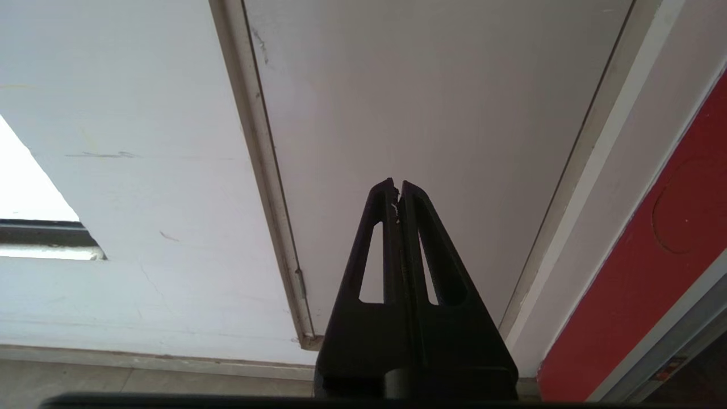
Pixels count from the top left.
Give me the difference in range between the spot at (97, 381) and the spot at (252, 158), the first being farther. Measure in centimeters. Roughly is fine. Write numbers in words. Fifty-three centimetres.
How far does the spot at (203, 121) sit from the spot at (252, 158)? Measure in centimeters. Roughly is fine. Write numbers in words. Ten centimetres.
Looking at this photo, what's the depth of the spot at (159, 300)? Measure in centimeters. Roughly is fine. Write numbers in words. Ninety-five centimetres.
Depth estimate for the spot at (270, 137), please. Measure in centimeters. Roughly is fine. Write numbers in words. Sixty-three centimetres.
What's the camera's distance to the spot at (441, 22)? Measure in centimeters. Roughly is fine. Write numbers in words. Fifty centimetres.
